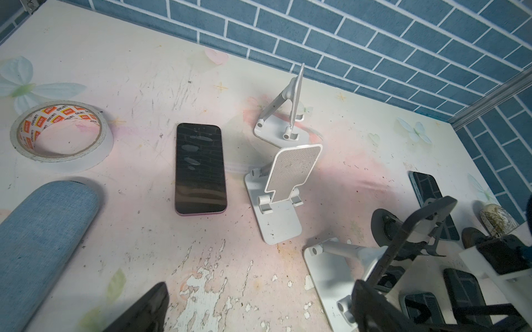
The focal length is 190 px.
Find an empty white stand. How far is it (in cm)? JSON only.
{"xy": [283, 189], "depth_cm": 26.4}
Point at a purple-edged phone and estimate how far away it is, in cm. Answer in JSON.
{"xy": [200, 169], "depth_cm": 28.6}
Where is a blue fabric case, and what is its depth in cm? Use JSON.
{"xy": [43, 238], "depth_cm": 18.3}
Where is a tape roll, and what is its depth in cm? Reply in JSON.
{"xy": [61, 135], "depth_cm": 25.7}
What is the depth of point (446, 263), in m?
0.362
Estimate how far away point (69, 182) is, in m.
0.214
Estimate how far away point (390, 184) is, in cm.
41.5
